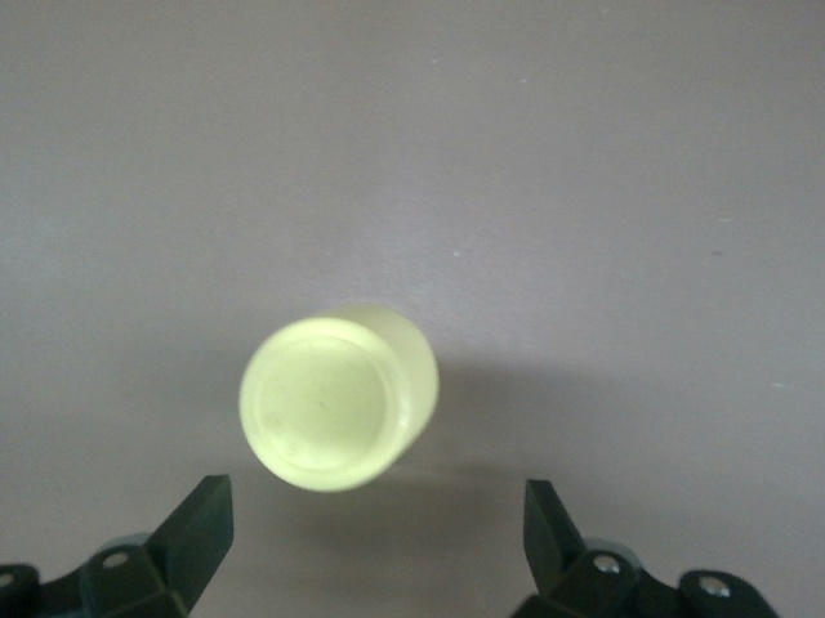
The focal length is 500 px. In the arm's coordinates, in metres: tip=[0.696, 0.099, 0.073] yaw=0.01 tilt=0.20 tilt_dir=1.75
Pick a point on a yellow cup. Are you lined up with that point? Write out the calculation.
Yellow cup: at (339, 389)
Going straight down, the gripper lands at: (397, 447)
Gap right in the picture ≈ -0.013 m
Gap up in the picture ≈ 0.035 m
Picture right, in the arm's axes = (cos(yaw), sin(yaw)) = (cos(0.01), sin(0.01)) = (1.000, 0.010)
Picture up, in the arm's axes = (-sin(yaw), cos(yaw)) = (-0.010, 1.000)
Move = gap right · picture right + gap up · picture up = -0.013 · (1.000, 0.010) + 0.035 · (-0.010, 1.000) = (-0.013, 0.035) m
Goal = tip + move = (0.696, 0.099) + (-0.013, 0.035) = (0.683, 0.134) m
Distance to move = √((-0.013)² + 0.035²) = 0.037 m
Lined up (within 0.02 m)? 0.037 ≥ 0.02, so no
